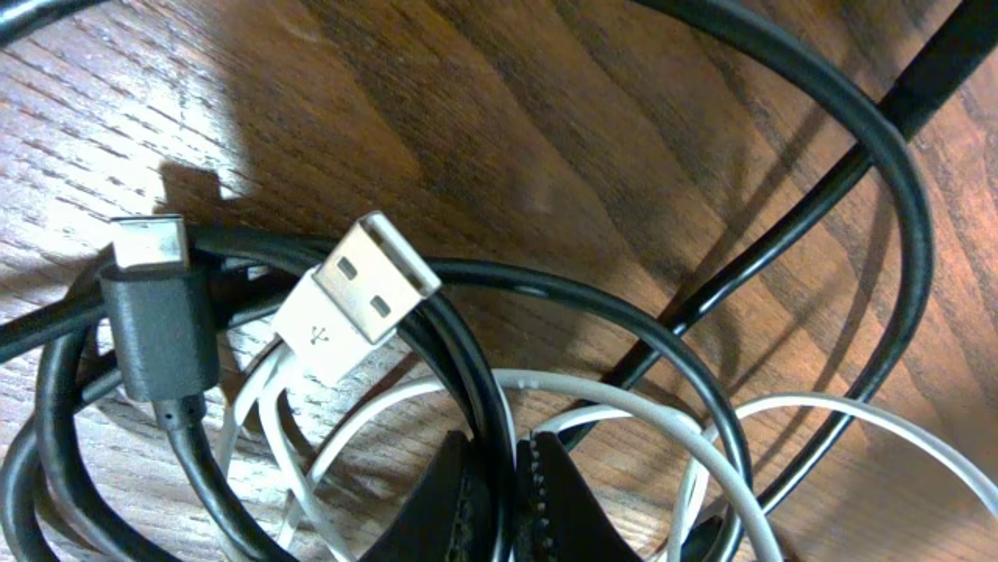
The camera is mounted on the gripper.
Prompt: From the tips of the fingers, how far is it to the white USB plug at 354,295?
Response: Something like 4.6 centimeters.

